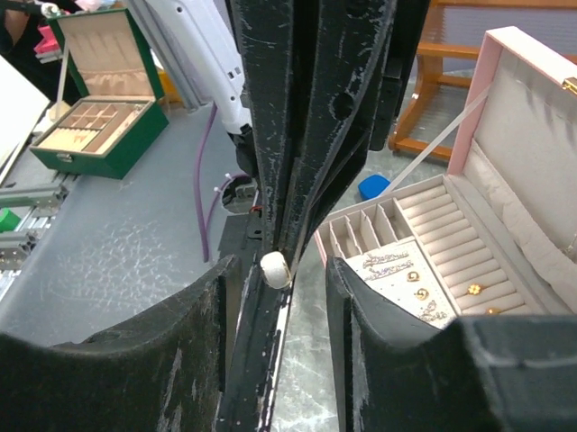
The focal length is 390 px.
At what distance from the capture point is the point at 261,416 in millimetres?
425

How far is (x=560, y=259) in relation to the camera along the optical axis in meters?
0.32

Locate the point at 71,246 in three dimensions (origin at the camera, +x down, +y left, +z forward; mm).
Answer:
(53, 378, 689)

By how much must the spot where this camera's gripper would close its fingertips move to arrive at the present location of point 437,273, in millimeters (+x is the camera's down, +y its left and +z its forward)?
(39, -151, 238)

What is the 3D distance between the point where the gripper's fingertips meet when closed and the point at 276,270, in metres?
0.004

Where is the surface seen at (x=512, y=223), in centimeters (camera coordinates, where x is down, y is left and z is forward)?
(0.7, -21.1, 36.0)

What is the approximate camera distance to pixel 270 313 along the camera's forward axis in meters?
0.50

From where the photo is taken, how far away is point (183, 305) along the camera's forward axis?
9.4cm

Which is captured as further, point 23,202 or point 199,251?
point 23,202

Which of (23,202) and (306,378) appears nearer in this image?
(306,378)

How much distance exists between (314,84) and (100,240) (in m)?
0.64

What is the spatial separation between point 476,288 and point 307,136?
0.31m

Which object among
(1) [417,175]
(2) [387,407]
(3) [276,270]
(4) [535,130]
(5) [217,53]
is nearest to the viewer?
(2) [387,407]

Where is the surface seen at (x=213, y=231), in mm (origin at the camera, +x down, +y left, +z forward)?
(24, 117, 612)

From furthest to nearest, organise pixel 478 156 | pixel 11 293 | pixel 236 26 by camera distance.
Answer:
pixel 11 293 > pixel 478 156 > pixel 236 26

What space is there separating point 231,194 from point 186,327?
57.8 cm

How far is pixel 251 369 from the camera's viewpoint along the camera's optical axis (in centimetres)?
46.0

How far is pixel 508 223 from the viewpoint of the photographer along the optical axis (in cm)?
36.3

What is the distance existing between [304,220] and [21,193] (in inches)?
33.88

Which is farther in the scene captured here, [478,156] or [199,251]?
[199,251]

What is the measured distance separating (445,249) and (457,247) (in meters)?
0.01

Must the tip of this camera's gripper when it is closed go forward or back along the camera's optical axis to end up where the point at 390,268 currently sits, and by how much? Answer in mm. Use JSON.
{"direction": "forward", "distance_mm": 255}

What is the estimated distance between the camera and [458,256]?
1.320ft

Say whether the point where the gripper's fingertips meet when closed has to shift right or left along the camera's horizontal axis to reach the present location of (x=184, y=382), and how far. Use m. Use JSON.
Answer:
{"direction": "left", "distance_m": 0.018}

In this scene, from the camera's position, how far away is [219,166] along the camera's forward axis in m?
0.70

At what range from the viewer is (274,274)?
150 millimetres

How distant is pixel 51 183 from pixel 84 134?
0.13 metres
